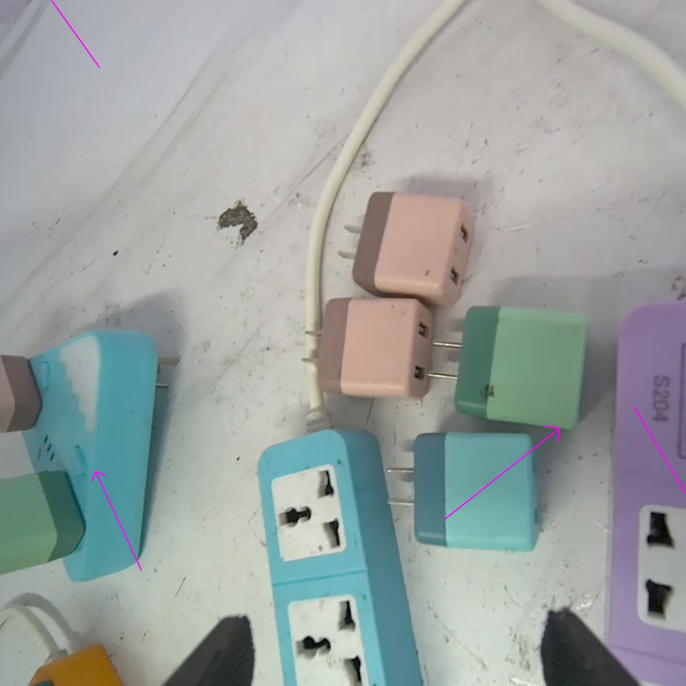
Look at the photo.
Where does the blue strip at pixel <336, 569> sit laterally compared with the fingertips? About 0.021 metres to the left, I think.
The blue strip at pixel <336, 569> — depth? Close to 0.182 metres.
